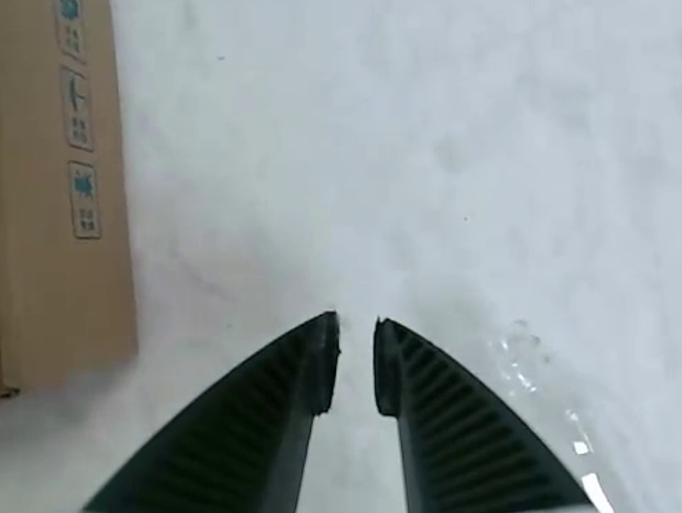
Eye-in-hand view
**At what distance from the camera does pixel (258, 163) appear (millimetres)? No need to be exact.**
183 mm

**depth from camera for pixel (431, 149)
Answer in millimetres. No need to be exact.**
173 mm

**the depth at pixel (560, 306) (millimetres)? No need to be exact.**
166 mm

**How far apart, point to point, are pixel (258, 163) and pixel (560, 306) (millimetres)? No need to be exact.**
95 mm

